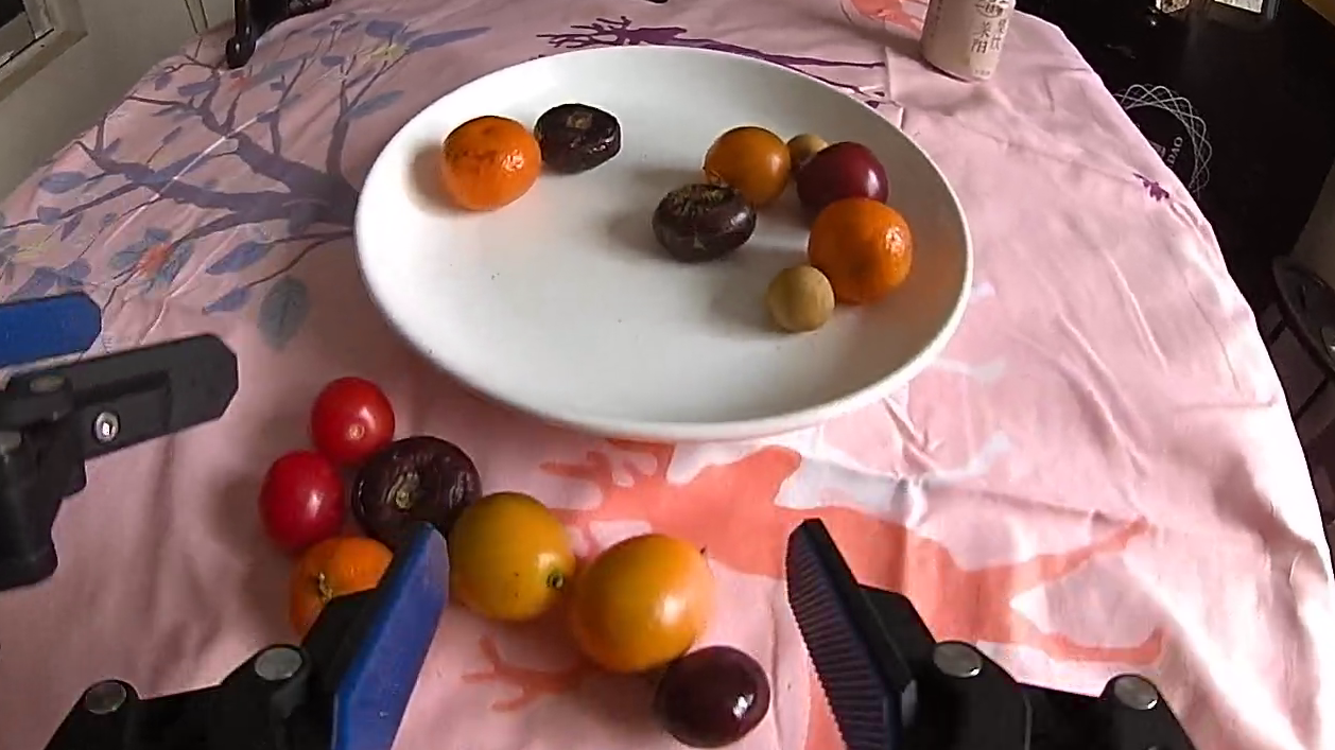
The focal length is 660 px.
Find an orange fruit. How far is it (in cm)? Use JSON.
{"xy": [745, 166], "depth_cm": 26.4}
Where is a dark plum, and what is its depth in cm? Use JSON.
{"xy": [713, 696], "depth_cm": 14.3}
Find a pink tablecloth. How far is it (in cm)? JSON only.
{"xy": [1056, 418], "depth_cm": 21.6}
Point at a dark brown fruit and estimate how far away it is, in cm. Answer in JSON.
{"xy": [578, 137], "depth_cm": 29.0}
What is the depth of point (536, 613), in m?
0.16
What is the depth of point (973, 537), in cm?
19.0
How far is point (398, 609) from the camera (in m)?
0.09
